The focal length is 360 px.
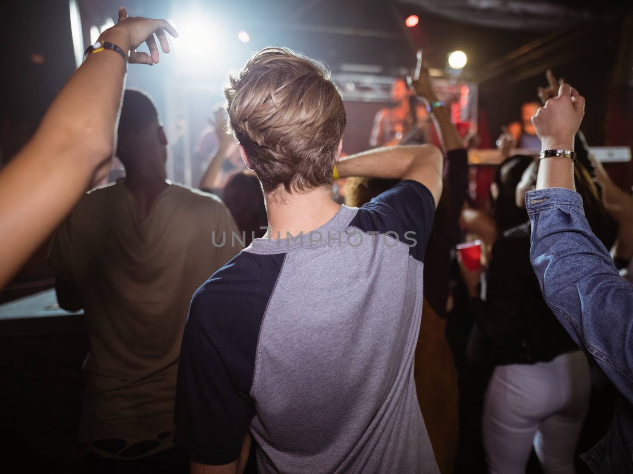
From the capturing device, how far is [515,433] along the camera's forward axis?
1672 mm

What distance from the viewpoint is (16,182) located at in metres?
0.42

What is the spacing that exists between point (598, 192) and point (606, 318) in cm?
116

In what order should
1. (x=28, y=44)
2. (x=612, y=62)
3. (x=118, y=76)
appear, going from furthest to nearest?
(x=612, y=62)
(x=28, y=44)
(x=118, y=76)

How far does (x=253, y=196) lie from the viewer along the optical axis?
6.66 ft

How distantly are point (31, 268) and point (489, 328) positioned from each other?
12.0ft

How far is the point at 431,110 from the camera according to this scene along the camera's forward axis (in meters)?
1.63

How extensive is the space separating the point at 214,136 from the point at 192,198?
5.78 m

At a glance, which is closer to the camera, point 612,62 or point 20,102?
point 20,102

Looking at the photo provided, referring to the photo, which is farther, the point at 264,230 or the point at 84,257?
the point at 264,230

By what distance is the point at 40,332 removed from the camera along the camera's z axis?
2.07 metres

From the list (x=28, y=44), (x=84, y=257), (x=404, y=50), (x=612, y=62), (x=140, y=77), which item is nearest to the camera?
(x=84, y=257)

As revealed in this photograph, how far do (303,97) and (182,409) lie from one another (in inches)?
29.1

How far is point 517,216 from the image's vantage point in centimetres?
198

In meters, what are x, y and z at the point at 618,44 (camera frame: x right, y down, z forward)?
(4.27, -2.73, 5.14)

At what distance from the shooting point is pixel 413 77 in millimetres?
1683

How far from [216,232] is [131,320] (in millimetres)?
476

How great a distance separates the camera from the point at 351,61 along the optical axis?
731 centimetres

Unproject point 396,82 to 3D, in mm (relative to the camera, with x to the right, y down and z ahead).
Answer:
(1655, -3193, 7470)

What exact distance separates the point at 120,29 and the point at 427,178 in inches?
33.9

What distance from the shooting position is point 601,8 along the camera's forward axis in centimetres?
479

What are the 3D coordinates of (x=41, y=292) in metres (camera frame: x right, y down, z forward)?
(-2.24, 0.45, 2.92)

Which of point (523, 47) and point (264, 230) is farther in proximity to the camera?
point (523, 47)
